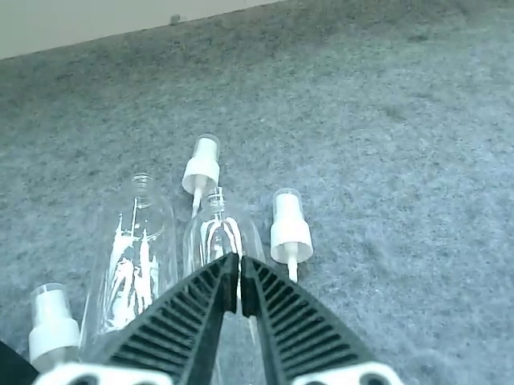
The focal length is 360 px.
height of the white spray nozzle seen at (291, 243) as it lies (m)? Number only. 0.021
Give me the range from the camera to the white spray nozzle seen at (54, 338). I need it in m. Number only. 0.172
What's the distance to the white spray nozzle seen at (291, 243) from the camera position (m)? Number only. 0.189
